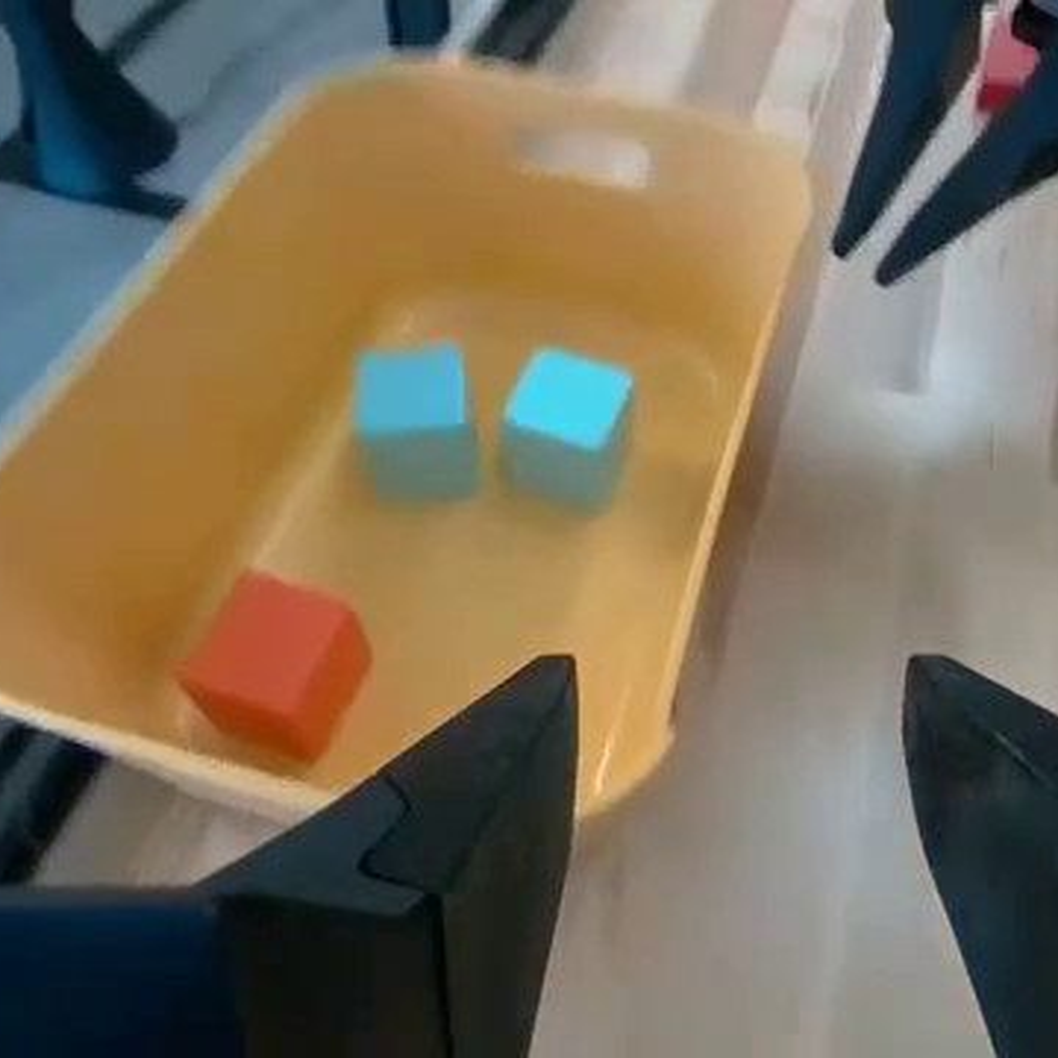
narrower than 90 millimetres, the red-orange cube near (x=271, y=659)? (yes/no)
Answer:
Yes.
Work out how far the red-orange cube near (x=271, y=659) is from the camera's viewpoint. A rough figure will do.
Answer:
22 centimetres.
